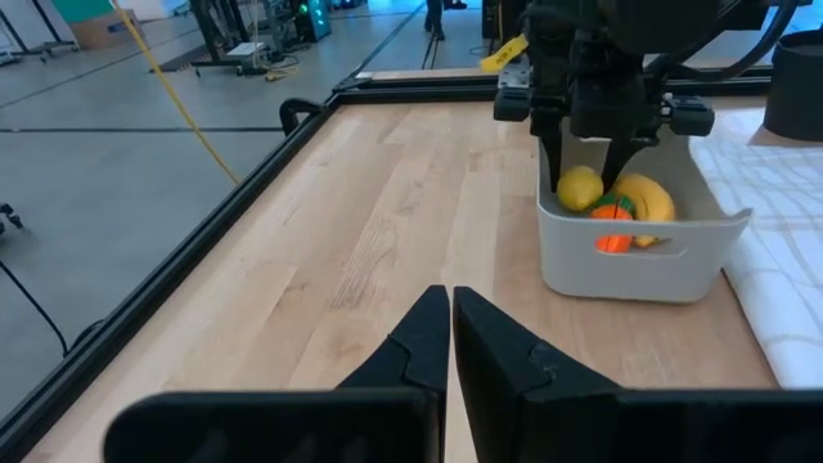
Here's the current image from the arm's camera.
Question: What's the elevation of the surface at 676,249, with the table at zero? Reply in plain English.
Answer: It's 6.5 cm up.

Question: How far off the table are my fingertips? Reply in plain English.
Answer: The tips are 18.6 cm up.

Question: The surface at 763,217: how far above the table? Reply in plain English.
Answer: It's 2.3 cm up.

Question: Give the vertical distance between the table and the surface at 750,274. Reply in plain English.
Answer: Its height is 2.3 cm.

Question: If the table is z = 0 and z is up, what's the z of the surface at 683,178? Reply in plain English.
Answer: It's 5.2 cm up.

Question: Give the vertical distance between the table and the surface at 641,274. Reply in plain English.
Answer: It's 4.1 cm up.

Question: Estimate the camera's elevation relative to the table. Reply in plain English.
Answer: The camera is at 27.0 cm.

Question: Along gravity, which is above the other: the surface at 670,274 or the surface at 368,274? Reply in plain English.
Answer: The surface at 670,274 is higher.

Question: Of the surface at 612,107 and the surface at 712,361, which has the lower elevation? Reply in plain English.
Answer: It's the surface at 712,361.

